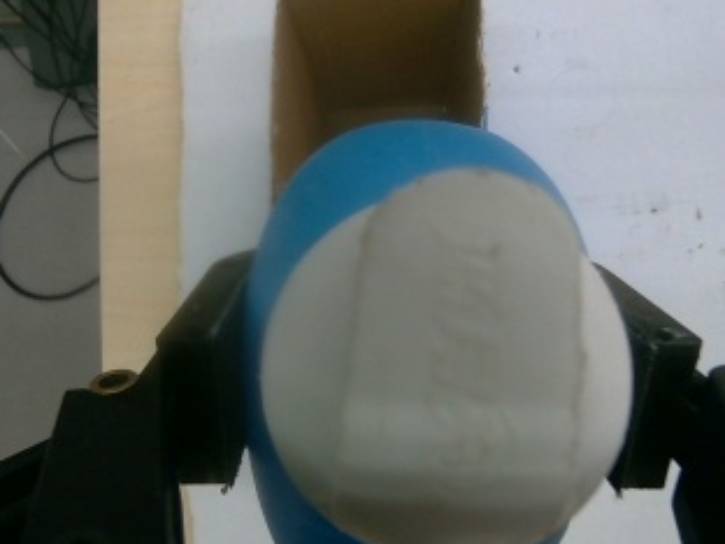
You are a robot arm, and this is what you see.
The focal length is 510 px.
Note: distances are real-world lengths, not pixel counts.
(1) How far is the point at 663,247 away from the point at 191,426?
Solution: 39.0 cm
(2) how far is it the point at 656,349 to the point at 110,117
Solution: 48.0 cm
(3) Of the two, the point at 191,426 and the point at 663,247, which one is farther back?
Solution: the point at 663,247
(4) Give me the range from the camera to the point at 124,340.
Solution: 43.2 cm
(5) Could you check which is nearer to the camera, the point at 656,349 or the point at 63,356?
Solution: the point at 656,349
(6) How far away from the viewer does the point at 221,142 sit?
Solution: 41.6 cm
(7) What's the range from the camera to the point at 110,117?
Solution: 44.5 cm
